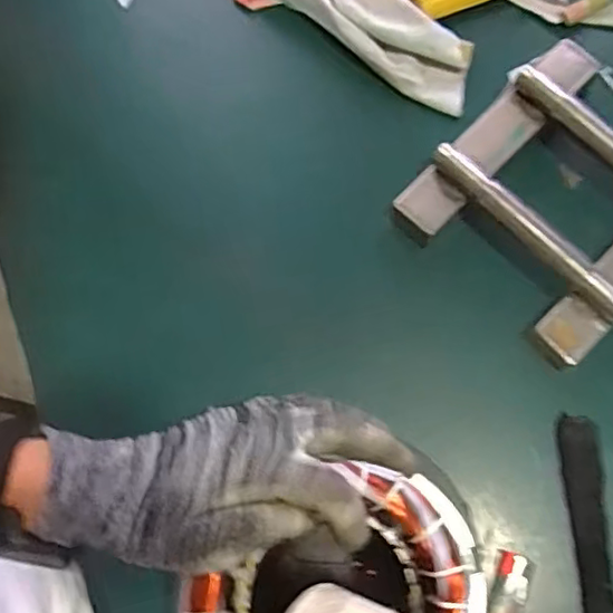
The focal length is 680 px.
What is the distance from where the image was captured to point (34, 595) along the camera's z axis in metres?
0.47

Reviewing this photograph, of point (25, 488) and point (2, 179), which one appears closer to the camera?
point (25, 488)

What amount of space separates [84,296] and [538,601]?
399mm

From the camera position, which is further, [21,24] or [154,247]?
[21,24]

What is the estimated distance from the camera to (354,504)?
0.30 metres

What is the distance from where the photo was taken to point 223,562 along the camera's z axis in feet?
0.97

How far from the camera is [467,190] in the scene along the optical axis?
1.618 feet

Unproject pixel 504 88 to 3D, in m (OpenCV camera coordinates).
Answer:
(0.157, -0.172, 0.542)

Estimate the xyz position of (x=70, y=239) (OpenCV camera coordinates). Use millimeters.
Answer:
(-181, -51, 543)

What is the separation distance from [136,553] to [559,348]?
12.27 inches

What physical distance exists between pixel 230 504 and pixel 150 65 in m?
0.41

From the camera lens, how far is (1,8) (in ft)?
1.97

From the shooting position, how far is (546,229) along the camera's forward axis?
18.86 inches

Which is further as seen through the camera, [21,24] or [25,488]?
[21,24]

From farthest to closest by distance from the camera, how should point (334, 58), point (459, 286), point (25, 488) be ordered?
1. point (334, 58)
2. point (459, 286)
3. point (25, 488)

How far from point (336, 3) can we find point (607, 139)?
232 millimetres

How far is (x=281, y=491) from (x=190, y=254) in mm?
283

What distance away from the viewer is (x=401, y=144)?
53.7 centimetres

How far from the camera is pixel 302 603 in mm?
274

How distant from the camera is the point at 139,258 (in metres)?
0.54

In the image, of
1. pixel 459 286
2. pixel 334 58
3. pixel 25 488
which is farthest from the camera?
pixel 334 58

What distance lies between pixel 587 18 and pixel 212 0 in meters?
0.31

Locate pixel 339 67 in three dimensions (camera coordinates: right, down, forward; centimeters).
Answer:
(2.8, -19.2, 56.1)
